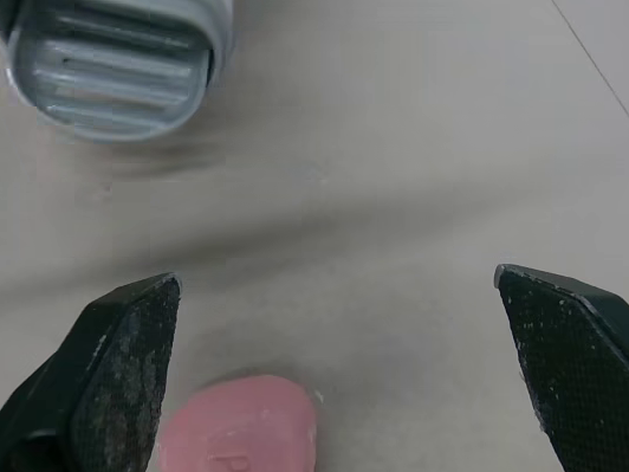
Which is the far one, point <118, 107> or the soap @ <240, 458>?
point <118, 107>

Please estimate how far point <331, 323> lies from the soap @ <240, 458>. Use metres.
0.059

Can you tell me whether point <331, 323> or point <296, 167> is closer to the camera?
point <331, 323>

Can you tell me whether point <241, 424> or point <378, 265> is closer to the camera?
point <241, 424>

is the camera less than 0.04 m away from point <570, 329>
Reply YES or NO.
NO

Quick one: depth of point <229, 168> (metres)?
0.184

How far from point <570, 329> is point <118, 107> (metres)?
0.135

